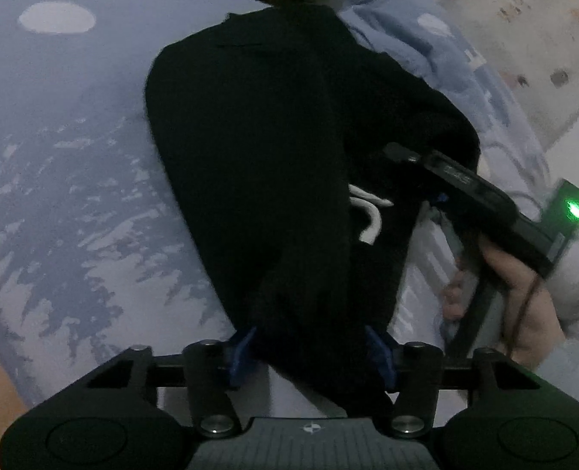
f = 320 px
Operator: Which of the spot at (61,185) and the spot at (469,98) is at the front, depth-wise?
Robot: the spot at (61,185)
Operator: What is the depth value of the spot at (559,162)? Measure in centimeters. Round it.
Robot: 98 cm
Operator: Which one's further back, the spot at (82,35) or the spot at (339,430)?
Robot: the spot at (82,35)
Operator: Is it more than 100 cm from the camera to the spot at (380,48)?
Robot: nope
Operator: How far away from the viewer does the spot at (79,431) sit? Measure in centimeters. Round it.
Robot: 5 cm
